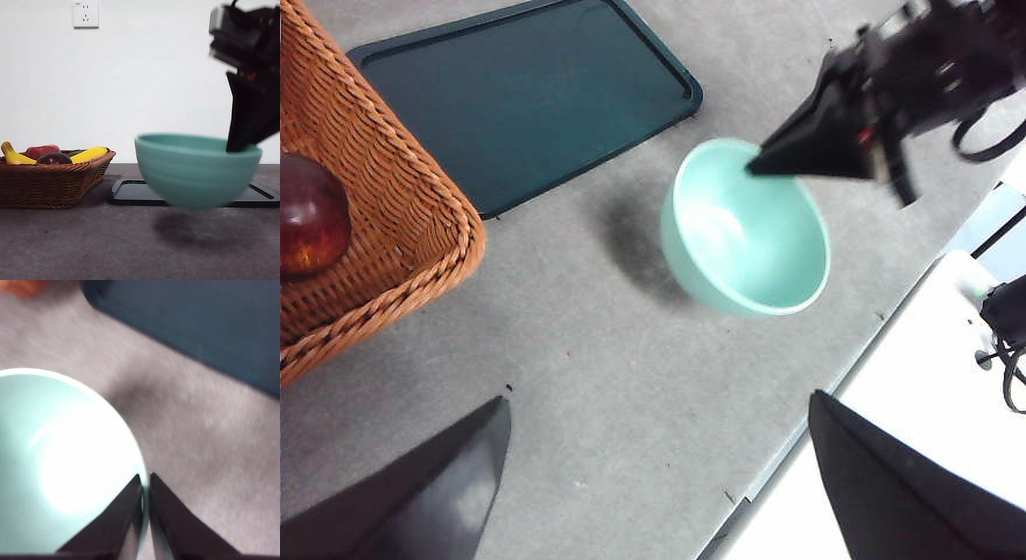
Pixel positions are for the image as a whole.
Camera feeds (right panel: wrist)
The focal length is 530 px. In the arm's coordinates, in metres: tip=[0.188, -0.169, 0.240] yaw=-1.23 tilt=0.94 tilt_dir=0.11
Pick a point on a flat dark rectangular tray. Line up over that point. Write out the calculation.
Flat dark rectangular tray: at (514, 98)
Where the gripper would land: (549, 526)
Error right in the image ≈ -0.064 m
Error up in the image ≈ 0.306 m
Image right, in the arm's axes = (cos(yaw), sin(yaw)) = (cos(-1.23), sin(-1.23)) = (0.334, -0.942)
Image up, in the arm's axes = (-sin(yaw), cos(yaw)) = (0.942, 0.334)
Move = error right * image right + error up * image up = -0.064 * (0.334, -0.942) + 0.306 * (0.942, 0.334) = (0.267, 0.162) m
Target = tip + move = (0.188, -0.169) + (0.267, 0.162) = (0.455, -0.007) m
Length of the move = sqrt(0.267^2 + 0.162^2) = 0.312 m
Lined up before moving (within 0.02 m)? 0.312 >= 0.02, so no
